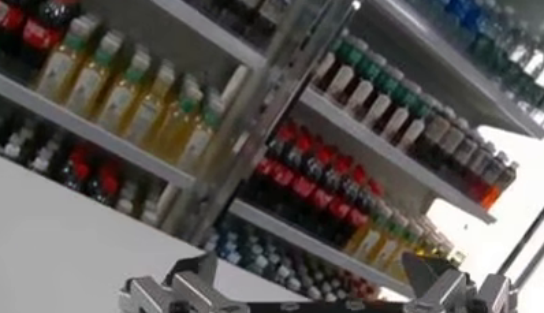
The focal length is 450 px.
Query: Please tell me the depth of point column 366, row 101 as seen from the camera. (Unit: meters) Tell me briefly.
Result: Roughly 1.31 m.
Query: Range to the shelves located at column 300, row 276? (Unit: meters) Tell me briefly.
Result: Depth: 1.44 m.
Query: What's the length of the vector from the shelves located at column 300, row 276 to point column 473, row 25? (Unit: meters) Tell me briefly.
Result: roughly 0.94 m
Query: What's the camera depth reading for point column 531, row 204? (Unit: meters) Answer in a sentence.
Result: I'd say 2.25 m.
